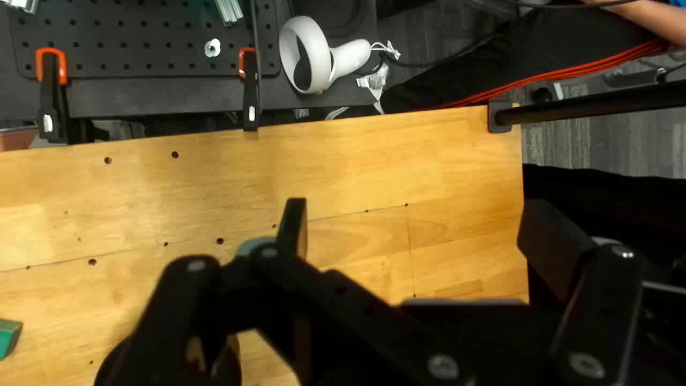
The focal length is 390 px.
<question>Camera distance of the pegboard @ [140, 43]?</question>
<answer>55.9 centimetres.</answer>
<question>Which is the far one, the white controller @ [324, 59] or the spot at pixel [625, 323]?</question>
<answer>The white controller @ [324, 59].</answer>
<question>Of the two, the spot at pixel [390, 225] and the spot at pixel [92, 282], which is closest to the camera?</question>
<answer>The spot at pixel [92, 282].</answer>
